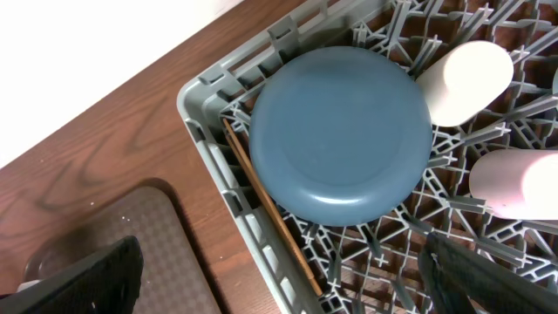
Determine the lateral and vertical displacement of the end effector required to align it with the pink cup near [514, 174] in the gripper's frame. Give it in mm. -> Aligning the claw with the pink cup near [514, 174] in the gripper's own frame takes 212 mm to the right and 47 mm down.
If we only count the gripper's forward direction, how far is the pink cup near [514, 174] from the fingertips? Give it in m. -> Approximately 0.151 m.
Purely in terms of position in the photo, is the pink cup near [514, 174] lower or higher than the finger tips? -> In the photo, the pink cup near [514, 174] appears higher than the finger tips.
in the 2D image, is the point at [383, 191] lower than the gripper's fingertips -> No.
